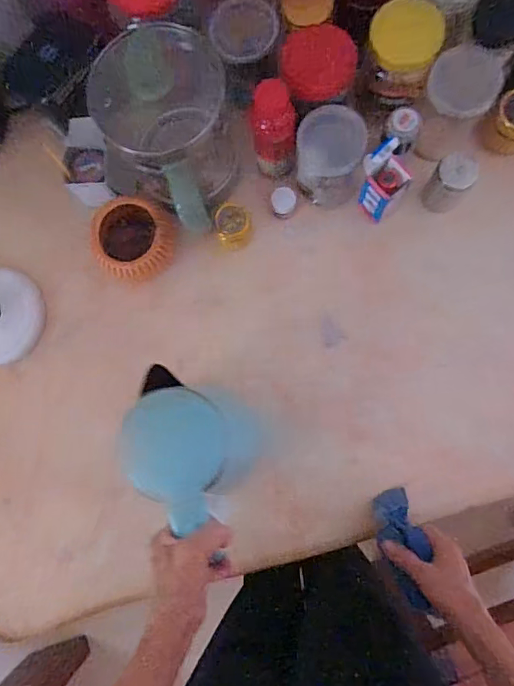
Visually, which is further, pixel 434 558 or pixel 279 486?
pixel 279 486

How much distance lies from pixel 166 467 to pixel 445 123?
53.2cm

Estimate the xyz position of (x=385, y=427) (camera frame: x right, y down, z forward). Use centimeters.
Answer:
(17.8, 11.7, 64.8)

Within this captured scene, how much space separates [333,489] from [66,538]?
0.39 metres

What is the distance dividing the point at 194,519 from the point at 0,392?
0.41m

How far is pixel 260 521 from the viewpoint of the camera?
2.081ft

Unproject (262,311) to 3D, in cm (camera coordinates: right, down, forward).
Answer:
(0.7, -4.5, 66.3)

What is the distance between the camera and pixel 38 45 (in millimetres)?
586

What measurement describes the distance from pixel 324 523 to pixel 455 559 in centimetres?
17.9

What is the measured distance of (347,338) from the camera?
658 mm

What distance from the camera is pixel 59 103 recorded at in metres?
0.61

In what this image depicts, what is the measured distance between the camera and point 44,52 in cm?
58.7

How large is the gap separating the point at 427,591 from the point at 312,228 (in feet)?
1.53

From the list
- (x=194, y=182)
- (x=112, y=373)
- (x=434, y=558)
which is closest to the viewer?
(x=434, y=558)

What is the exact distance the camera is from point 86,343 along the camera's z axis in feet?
2.25

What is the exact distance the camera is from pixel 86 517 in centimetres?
67.0

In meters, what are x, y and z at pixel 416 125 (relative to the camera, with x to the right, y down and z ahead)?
(0.196, -0.267, 0.574)

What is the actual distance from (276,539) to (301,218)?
0.44 m

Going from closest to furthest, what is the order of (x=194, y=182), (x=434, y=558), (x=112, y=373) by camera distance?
(x=434, y=558)
(x=194, y=182)
(x=112, y=373)

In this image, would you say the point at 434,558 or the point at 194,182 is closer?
the point at 434,558

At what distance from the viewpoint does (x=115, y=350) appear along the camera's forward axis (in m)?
0.68

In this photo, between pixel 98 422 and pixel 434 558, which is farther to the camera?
pixel 98 422

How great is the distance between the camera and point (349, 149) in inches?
22.58
